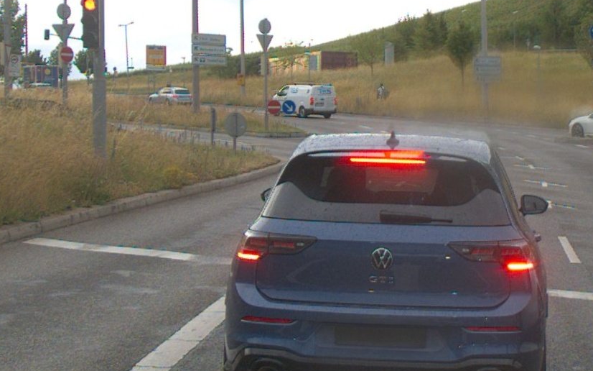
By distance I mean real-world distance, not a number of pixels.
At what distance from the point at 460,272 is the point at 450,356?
1.29 ft

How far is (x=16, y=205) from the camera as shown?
1439 cm

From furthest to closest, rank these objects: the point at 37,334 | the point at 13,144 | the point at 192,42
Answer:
the point at 192,42 → the point at 13,144 → the point at 37,334

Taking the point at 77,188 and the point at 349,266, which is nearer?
the point at 349,266

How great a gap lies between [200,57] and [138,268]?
159 ft

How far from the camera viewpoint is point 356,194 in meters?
5.85

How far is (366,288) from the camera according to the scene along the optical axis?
576 centimetres

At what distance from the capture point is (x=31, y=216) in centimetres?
1478

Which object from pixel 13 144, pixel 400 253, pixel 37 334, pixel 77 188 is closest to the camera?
pixel 400 253

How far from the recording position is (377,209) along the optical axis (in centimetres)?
577

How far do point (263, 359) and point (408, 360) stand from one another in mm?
714

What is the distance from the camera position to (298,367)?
18.7ft

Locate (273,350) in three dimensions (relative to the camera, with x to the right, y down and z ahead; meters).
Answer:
(-0.11, 0.77, 5.80)

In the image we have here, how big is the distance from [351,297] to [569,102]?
7088 cm

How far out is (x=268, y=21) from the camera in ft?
160

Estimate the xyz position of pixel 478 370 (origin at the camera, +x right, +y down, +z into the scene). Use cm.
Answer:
(89, 86, 564)

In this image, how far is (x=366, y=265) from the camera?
18.9ft

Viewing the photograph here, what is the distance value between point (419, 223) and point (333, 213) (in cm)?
43

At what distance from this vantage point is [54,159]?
16.3 m

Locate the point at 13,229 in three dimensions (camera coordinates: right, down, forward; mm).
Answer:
(-3273, 480, 13831)

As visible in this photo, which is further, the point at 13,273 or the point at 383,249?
the point at 13,273

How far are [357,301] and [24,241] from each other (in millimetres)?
8687

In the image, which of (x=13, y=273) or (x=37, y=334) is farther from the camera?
(x=13, y=273)
